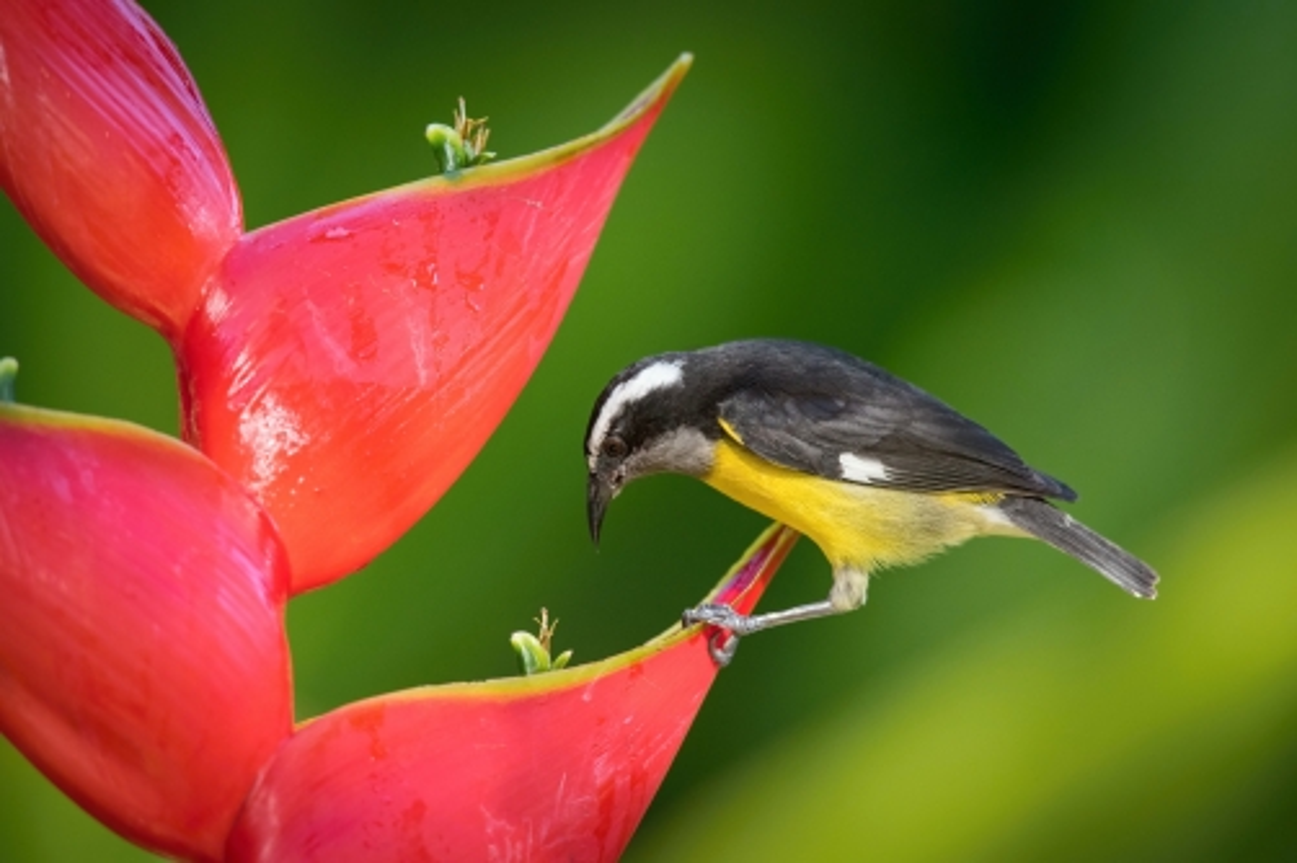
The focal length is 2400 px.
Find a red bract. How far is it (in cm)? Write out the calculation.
Position in the image: (391, 339)
Opposite edges: (241, 479), (685, 60)
Size in pixels = √((685 − 241)² + (479 − 60)²) = 610 px
Actual size ≈ 10.4 cm
Depth = focal length × actual size / size in pixels = 2400 × 10.4 / 610 = 40.9 cm
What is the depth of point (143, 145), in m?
0.404
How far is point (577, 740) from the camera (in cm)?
40.7
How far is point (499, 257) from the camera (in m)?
0.412
